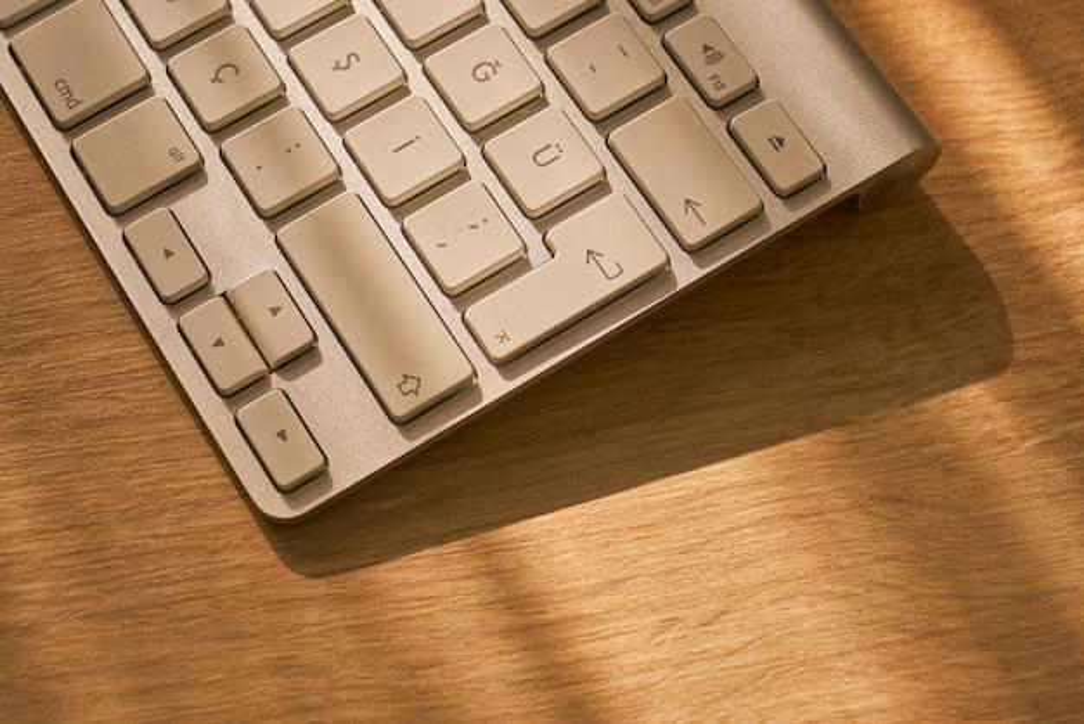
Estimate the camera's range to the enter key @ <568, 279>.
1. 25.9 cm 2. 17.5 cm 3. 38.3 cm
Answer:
3. 38.3 cm
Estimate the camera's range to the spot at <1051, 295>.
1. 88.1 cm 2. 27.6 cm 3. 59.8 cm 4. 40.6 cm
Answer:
4. 40.6 cm
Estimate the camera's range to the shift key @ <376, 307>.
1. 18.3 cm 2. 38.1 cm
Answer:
2. 38.1 cm
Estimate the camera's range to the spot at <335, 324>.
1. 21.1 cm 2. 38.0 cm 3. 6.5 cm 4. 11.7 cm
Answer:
2. 38.0 cm
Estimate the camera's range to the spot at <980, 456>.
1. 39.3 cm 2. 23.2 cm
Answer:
1. 39.3 cm
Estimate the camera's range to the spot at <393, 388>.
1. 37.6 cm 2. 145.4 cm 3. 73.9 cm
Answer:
1. 37.6 cm
